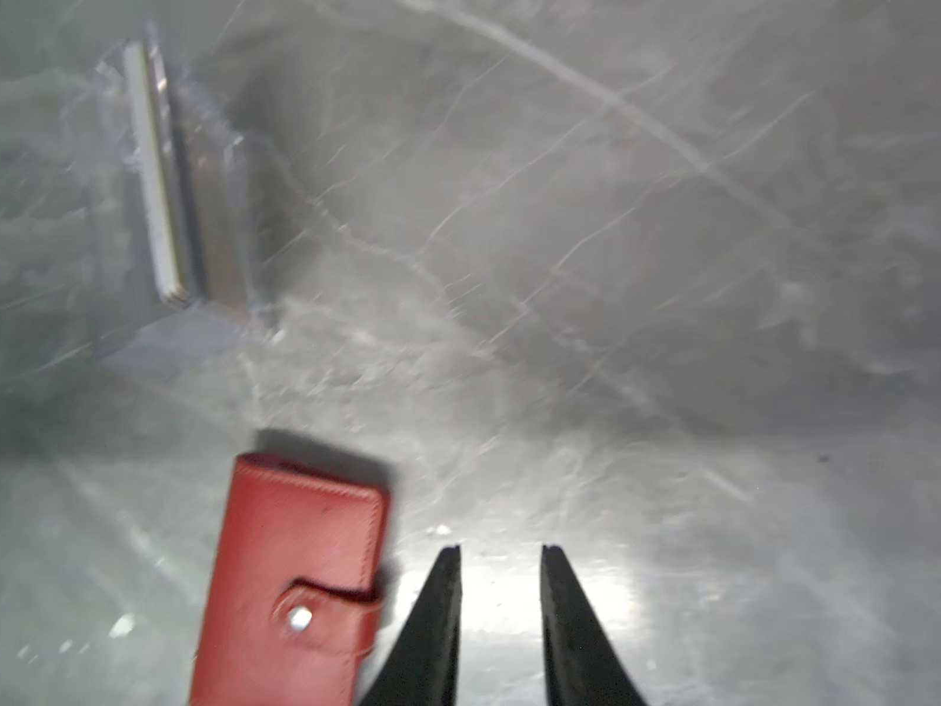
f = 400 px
Along where the gripper points, the separation between its tips and the red card holder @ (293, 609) is 4.4 centimeters.
Lining up the fingers on the red card holder means moving them 8.7 centimeters left and 8.7 centimeters down.
